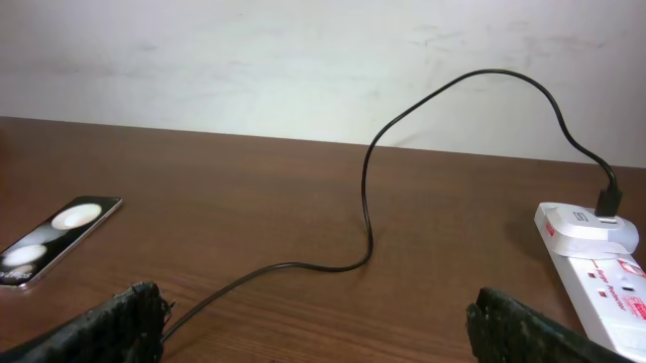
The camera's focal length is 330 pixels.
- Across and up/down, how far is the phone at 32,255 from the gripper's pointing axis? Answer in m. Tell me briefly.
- Move 0.323 m left and 0.156 m down.
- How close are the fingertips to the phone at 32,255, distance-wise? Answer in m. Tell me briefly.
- Distance from the fingertips to the phone at 32,255: 0.421 m.
